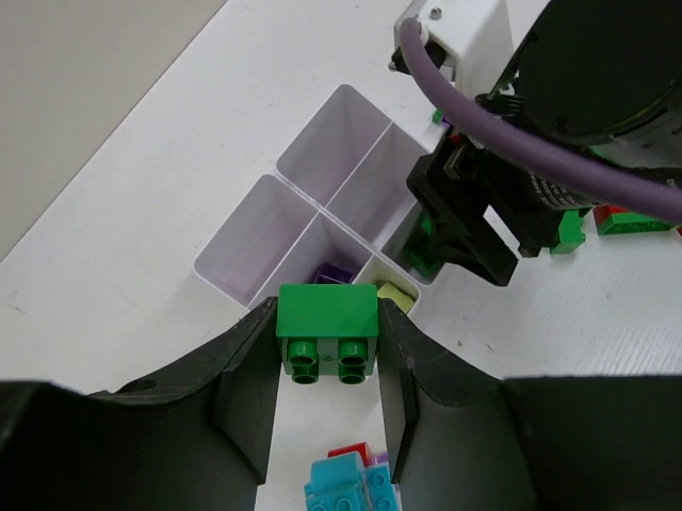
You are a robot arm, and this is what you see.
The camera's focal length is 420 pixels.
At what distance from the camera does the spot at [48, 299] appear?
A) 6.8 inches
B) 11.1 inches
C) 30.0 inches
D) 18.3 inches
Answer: D)
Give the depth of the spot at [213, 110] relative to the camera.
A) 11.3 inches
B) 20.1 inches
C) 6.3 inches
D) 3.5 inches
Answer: B)
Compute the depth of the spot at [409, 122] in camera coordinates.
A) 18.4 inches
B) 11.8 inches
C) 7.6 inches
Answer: A)
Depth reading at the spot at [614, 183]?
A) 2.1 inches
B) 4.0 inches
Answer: B)
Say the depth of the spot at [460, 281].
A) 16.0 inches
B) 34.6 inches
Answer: A)
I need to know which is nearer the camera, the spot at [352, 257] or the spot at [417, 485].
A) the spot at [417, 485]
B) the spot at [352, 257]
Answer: A)
